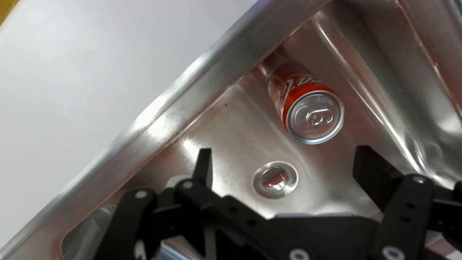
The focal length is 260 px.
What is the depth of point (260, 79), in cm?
32.4
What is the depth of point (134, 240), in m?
0.09
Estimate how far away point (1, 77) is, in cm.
20.5
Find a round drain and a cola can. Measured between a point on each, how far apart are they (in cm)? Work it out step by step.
Round drain: at (275, 178), depth ≈ 39.7 cm
Cola can: at (308, 104), depth ≈ 23.6 cm
Difference in the image plane ≈ 9.5 cm
Depth difference = 39.7 − 23.6 = 16.1 cm
Straight-line distance = √(difference in the image plane² + depth difference²) = √(9.5² + 16.1²) = 18.7 cm
